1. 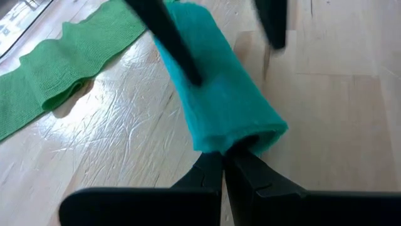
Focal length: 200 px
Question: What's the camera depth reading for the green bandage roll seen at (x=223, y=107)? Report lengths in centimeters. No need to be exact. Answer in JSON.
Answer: {"answer_cm": 9}

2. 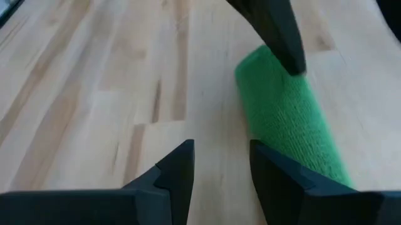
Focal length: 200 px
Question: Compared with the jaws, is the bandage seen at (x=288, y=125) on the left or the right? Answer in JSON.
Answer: {"answer": "right"}

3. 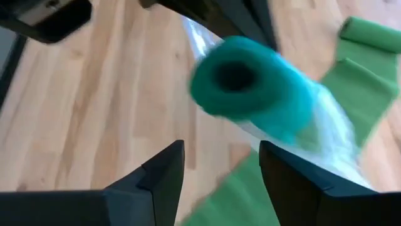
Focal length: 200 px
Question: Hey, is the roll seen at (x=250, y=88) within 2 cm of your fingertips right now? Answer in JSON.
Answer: {"answer": false}

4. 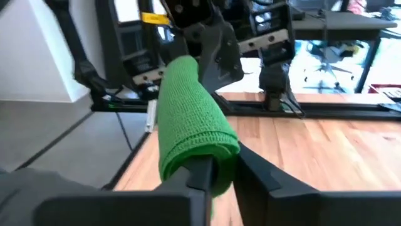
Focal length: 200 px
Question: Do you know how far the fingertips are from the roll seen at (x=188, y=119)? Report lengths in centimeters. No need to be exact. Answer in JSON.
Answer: {"answer_cm": 3}

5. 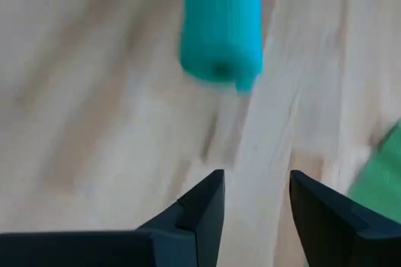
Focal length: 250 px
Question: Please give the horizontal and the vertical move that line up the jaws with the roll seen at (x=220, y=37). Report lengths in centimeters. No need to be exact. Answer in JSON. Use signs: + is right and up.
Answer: {"right_cm": -2, "up_cm": 6}

